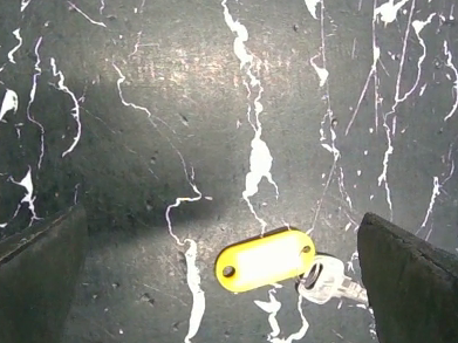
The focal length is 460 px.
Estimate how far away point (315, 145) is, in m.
0.22
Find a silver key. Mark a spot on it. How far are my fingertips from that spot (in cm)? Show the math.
Where the fingertips would meet: at (216, 220), depth ≈ 14.9 cm
Silver key: at (326, 282), depth ≈ 23.1 cm
Forward = object depth - fingertip depth = 23.1 - 14.9 = 8.2 cm
Right of the fingertips ≈ 5.4 cm
Down from the fingertips ≈ 4.2 cm
Distance = √(forward² + right² + down²) = √(8.2² + 5.4² + 4.2²) = 10.7 cm
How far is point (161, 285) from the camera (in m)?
0.21
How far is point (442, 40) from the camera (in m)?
0.23
